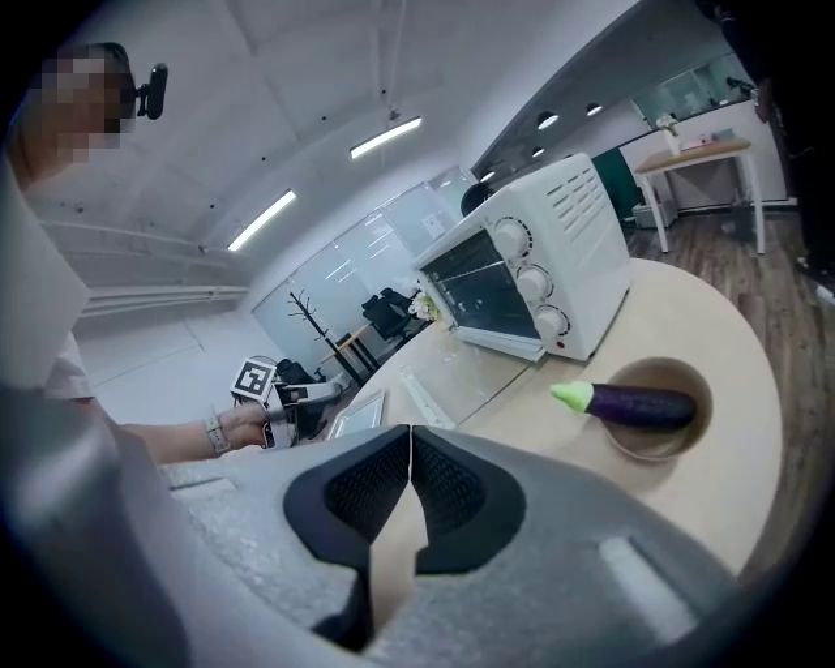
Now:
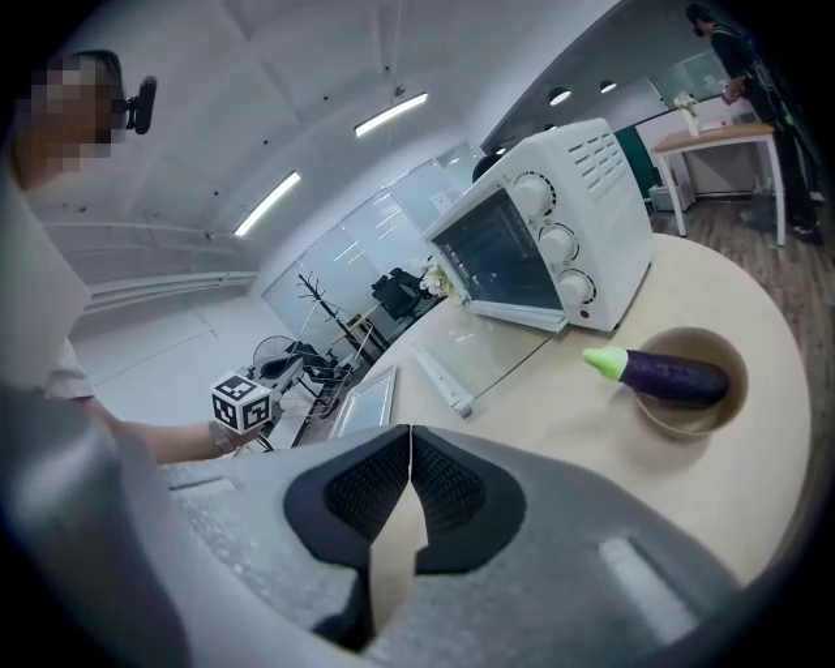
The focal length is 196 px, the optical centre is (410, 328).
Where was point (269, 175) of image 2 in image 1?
[265, 191]
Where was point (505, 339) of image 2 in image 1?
[488, 366]
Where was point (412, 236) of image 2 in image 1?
[403, 258]
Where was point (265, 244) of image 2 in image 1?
[257, 260]
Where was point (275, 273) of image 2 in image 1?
[266, 289]
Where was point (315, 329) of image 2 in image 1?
[304, 347]
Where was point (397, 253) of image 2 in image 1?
[388, 273]
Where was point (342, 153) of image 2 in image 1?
[337, 173]
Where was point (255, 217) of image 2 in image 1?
[249, 232]
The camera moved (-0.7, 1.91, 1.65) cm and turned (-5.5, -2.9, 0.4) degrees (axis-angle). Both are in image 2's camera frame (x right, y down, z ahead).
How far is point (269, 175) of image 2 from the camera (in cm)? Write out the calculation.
In image 1: (265, 191)
Lens distortion: too large to triangulate
Depth ≈ 234.1 cm
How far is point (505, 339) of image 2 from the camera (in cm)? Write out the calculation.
In image 1: (488, 366)
Lens distortion: small
With the camera's turn undone = (488, 366) rotated by (5.5, 2.9, -0.4) degrees = (499, 347)
Disparity in y = 347 - 339 = 8 px, too small to triangulate
Depth ≈ 37.6 cm
